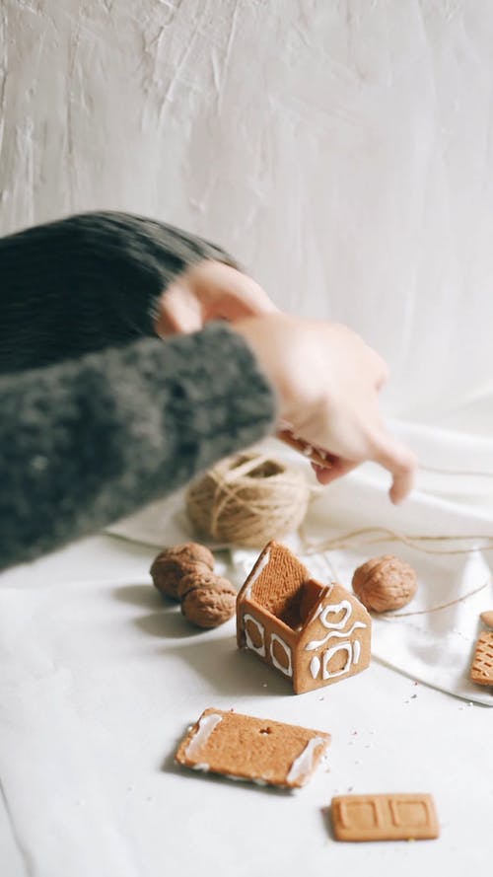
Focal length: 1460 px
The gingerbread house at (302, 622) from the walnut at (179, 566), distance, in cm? 10cm
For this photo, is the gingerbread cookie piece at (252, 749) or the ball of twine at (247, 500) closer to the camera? The gingerbread cookie piece
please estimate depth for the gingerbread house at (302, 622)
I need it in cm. 84cm
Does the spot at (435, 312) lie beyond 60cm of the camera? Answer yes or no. Yes
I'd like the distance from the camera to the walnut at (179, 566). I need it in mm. 900mm
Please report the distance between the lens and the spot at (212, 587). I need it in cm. 87cm
